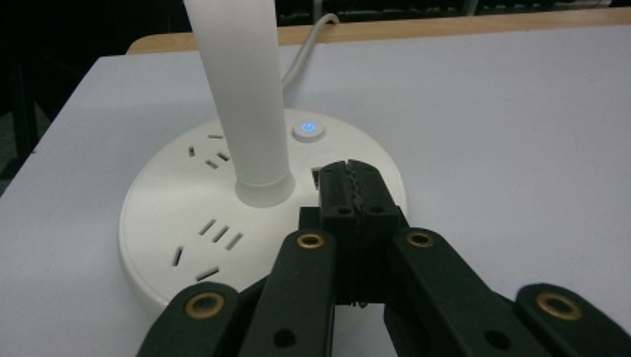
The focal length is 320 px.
**Question:** How far from the camera would you say the white stem @ 243,95 is in mm?
**Answer:** about 95 mm

**Question:** So how far away from us is the surface at 487,176 in this picture in mm?
**Answer:** about 182 mm

**Question:** Depth of the small round button @ 308,131 from the viewer in mm?
**Answer:** about 158 mm

**Question:** distance from camera to the surface at 241,119 in mm?
**Answer:** about 102 mm

**Question:** What's the camera depth reading for the surface at 302,191 in mm?
**Answer:** about 135 mm

**Question:** Depth estimate for the surface at 125,66, please. Answer in mm.
**Answer:** about 280 mm

**Question:** For this image, is the camera closer to the surface at 204,21 or not, when compared with the surface at 246,225?
**Answer:** yes

**Question:** Give me the range from the camera to the surface at 381,170. Answer in mm.
**Answer:** about 145 mm

